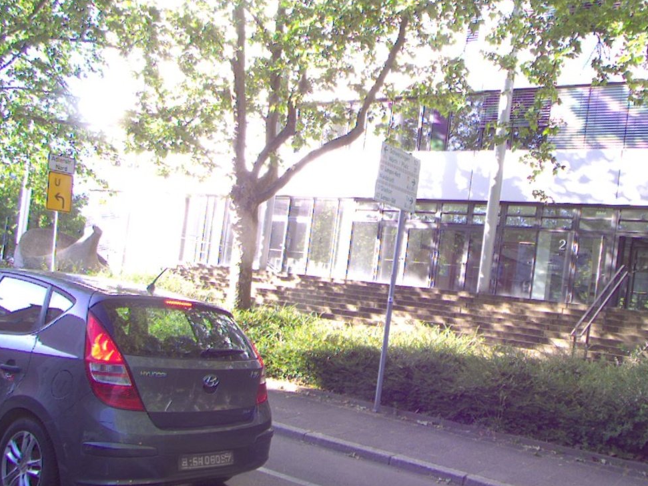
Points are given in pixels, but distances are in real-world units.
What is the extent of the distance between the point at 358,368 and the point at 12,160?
14.4 m

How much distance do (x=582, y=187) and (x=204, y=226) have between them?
17.2 metres

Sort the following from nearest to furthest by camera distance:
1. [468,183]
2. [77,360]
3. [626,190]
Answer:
[77,360] → [626,190] → [468,183]

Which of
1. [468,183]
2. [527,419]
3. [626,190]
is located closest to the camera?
[527,419]

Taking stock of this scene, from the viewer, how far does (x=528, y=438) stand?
8.00 metres

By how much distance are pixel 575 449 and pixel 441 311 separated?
9.84 m

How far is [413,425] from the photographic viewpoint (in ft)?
27.7

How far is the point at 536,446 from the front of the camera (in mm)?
7788

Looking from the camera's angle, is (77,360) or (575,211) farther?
(575,211)

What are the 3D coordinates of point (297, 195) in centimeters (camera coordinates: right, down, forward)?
(-104, -184, 2745)

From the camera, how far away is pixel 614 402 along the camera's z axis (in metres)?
7.61

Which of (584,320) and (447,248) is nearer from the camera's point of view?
(584,320)

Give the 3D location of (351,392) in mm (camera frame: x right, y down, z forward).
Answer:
(415, 2138, 9681)

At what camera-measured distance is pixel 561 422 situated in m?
7.79

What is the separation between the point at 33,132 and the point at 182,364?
21.8m

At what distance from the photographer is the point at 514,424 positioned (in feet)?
26.9

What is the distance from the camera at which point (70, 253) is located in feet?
54.3

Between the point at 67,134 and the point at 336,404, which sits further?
the point at 67,134

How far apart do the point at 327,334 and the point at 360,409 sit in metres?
1.62

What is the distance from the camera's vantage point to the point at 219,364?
448 cm

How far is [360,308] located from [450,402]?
953 centimetres

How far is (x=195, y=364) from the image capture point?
430 centimetres

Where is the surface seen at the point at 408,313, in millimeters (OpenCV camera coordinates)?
(2297, 1822, 17554)
